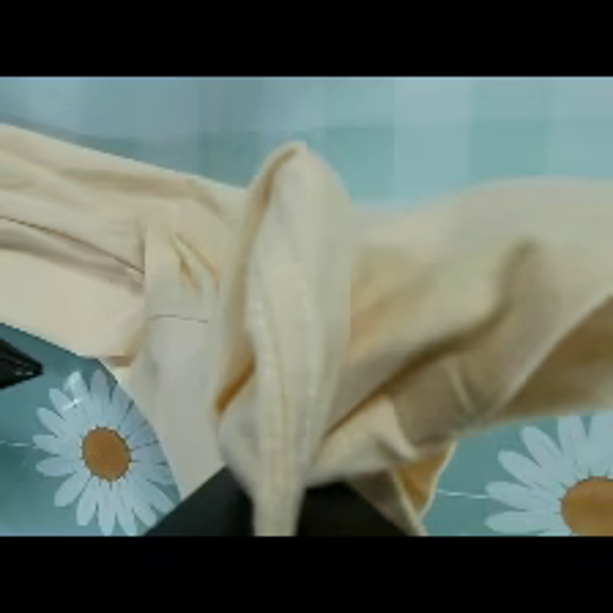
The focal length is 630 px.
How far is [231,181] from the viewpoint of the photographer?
385 mm

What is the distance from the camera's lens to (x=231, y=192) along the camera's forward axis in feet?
1.253

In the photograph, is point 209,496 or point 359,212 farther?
point 359,212

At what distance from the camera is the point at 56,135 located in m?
0.414

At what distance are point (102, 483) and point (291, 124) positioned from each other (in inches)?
11.18

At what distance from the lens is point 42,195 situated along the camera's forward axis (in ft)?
1.343

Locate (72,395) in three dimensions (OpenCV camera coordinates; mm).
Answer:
(-140, 40, 453)

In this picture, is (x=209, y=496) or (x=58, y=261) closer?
(x=209, y=496)

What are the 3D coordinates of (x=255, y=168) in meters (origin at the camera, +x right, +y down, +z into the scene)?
(-0.006, -0.104, 0.379)

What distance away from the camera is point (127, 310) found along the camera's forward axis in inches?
16.14

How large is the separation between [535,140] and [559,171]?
2.1cm

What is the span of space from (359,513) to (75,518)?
15.06 inches

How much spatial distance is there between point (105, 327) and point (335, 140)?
0.187m

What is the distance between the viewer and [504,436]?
0.370 meters

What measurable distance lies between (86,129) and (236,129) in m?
0.104

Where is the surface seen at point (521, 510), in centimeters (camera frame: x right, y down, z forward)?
(15.3, 10.2, 37.7)

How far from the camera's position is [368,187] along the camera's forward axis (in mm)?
362

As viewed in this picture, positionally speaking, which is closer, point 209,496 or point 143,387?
point 209,496

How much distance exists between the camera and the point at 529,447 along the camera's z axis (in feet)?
1.205

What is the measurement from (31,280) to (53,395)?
8.9 cm

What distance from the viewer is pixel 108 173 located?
1.305 ft
